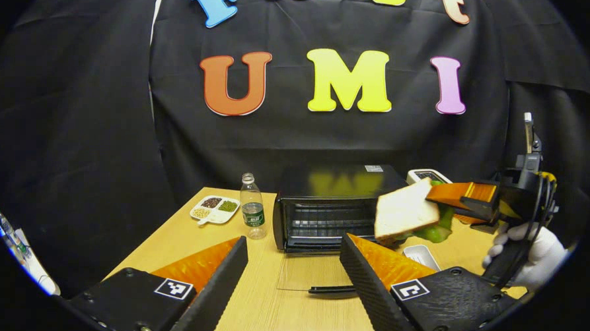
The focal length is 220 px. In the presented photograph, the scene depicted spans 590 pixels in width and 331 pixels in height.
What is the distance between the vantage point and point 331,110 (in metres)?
0.821

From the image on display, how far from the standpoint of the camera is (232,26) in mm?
702

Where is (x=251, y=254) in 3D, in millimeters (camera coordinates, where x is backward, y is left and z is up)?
(-517, 118, -277)

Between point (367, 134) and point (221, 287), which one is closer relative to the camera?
point (221, 287)

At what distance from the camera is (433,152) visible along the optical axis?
80.8 centimetres

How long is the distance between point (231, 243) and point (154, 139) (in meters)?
0.951

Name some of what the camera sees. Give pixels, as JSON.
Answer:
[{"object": "electric oven", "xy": [333, 208]}, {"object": "table", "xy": [281, 330]}, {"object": "sandwich", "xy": [406, 212]}]

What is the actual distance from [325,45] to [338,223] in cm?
76.3

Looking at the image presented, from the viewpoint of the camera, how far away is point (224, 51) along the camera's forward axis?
2.456ft

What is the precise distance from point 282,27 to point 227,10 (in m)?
0.294

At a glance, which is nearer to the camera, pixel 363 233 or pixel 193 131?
pixel 363 233

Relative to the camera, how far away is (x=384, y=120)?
2.638ft

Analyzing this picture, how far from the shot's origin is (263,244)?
0.558 meters

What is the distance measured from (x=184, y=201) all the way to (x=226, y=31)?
97.2cm

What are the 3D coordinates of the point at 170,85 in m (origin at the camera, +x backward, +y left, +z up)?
(-0.773, 0.570, 0.401)

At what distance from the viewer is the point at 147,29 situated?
594 mm

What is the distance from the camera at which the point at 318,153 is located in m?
0.866
